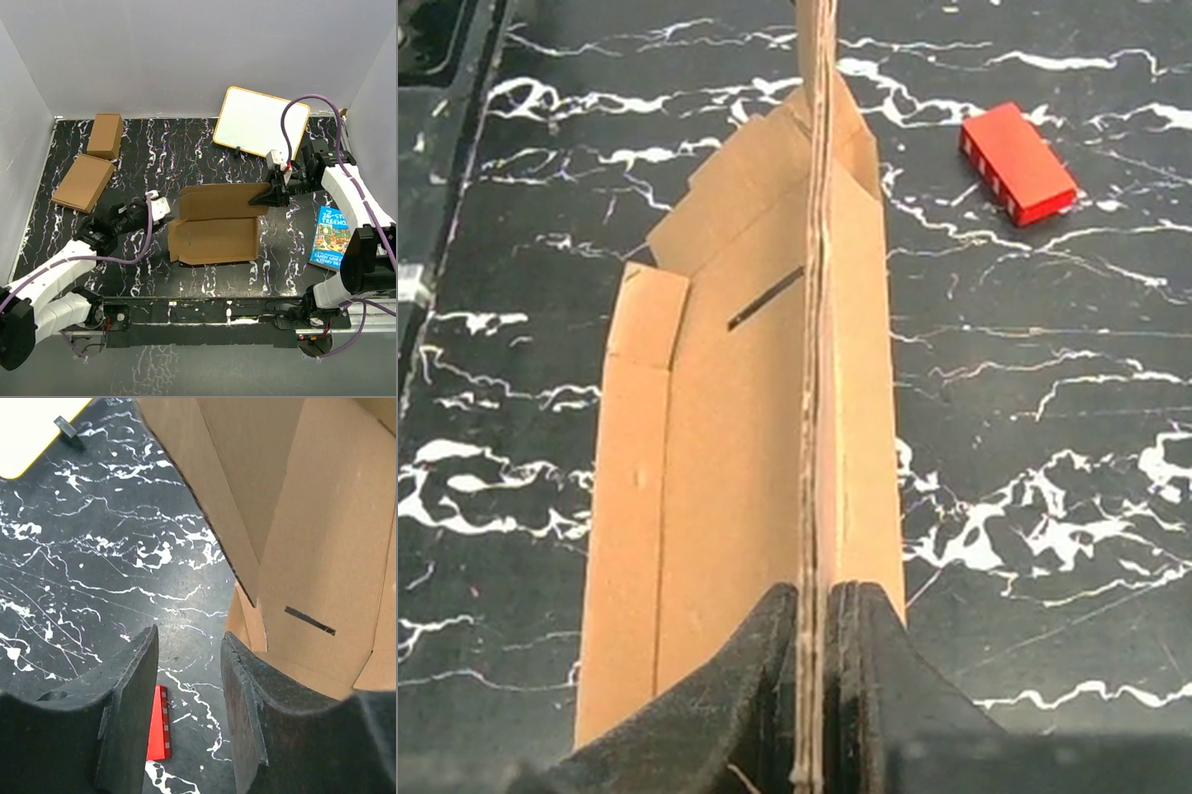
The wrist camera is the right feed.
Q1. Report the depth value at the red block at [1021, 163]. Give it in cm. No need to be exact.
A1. Its depth is about 42 cm.

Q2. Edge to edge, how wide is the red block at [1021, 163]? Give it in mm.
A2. Somewhere near 33 mm.

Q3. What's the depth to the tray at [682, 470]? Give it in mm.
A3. Approximately 356 mm.

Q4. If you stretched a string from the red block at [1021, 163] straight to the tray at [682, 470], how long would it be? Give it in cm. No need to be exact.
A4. About 21 cm.

